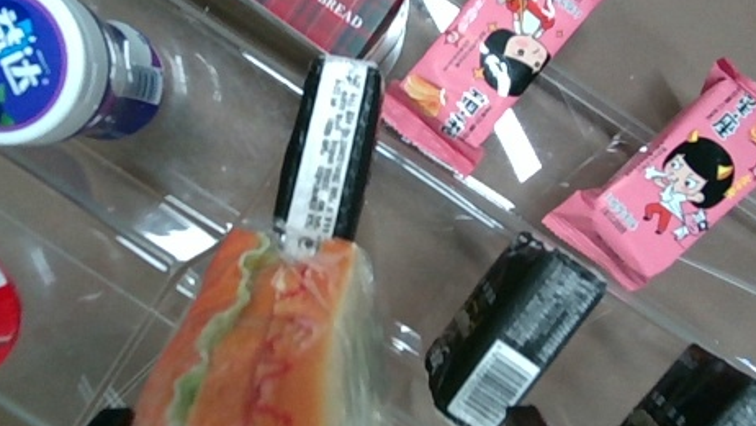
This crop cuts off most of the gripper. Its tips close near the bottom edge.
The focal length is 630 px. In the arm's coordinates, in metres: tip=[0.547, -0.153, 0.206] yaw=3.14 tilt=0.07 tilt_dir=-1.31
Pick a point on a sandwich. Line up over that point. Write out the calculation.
Sandwich: at (252, 410)
Spot straight below the gripper: (325, 412)
Gap right in the picture ~ -0.014 m
Gap up in the picture ~ 0.008 m
Picture right, in the arm's axes = (cos(yaw), sin(yaw)) = (cos(3.14), sin(3.14)) = (-1.000, 0.002)
Picture up, in the arm's axes = (-sin(yaw), cos(yaw)) = (-0.002, -1.000)
Move = gap right * picture right + gap up * picture up = -0.014 * (-1.000, 0.002) + 0.008 * (-0.002, -1.000) = (0.014, -0.008) m
New position = tip + move = (0.547, -0.153) + (0.014, -0.008) = (0.561, -0.161) m
Length of the move = sqrt(0.014**2 + (-0.008)**2) = 0.016 m
Already lined up (within 0.02 m)? 0.016 < 0.02, so yes
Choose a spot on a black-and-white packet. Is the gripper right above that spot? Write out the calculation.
Black-and-white packet: at (329, 145)
Spot straight below the gripper: (325, 412)
Gap right in the picture ~ -0.003 m
Gap up in the picture ~ 0.067 m
Picture right, in the arm's axes = (cos(yaw), sin(yaw)) = (cos(3.14), sin(3.14)) = (-1.000, 0.002)
Picture up, in the arm's axes = (-sin(yaw), cos(yaw)) = (-0.002, -1.000)
Move = gap right * picture right + gap up * picture up = -0.003 * (-1.000, 0.002) + 0.067 * (-0.002, -1.000) = (0.003, -0.067) m
New position = tip + move = (0.547, -0.153) + (0.003, -0.067) = (0.550, -0.220) m
Length of the move = sqrt(0.003**2 + (-0.067)**2) = 0.067 m
Lined up (within 0.02 m)? 0.067 >= 0.02, so no
